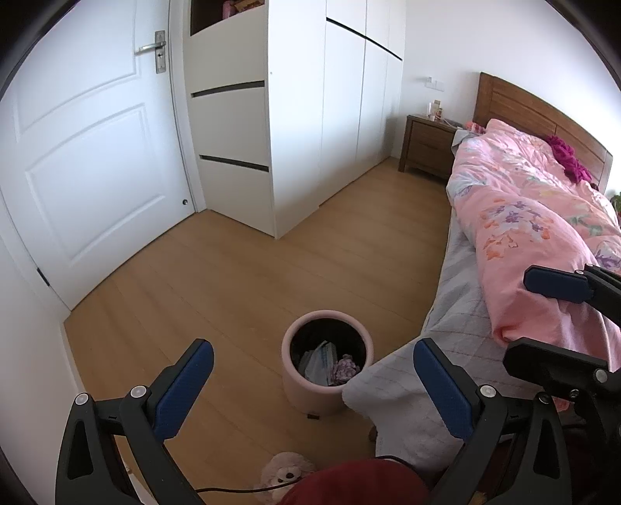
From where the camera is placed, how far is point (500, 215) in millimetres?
171

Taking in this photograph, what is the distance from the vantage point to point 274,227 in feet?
3.24

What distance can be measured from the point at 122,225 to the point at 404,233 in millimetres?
1332

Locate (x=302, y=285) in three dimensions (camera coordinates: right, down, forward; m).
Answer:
(-0.036, 0.051, 0.839)

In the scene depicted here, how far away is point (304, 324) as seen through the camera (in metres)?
0.47

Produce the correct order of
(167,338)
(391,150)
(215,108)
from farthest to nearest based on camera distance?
(391,150) > (215,108) > (167,338)

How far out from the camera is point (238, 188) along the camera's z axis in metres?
0.97

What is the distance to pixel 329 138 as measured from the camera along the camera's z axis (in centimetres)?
101.8

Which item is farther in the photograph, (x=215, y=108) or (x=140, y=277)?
(x=140, y=277)

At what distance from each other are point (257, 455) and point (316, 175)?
110.2 cm

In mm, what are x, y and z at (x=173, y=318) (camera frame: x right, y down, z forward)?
(-477, 163, 706)

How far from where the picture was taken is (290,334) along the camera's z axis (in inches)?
17.42

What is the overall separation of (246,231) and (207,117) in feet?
1.84

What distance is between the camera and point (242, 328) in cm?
70.4

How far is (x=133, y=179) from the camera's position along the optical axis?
77.5cm

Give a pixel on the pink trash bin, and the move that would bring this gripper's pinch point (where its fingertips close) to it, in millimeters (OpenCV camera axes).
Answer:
[327, 363], offset (33, 174, 377)

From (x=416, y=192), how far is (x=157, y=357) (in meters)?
1.66

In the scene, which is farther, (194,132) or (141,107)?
(194,132)
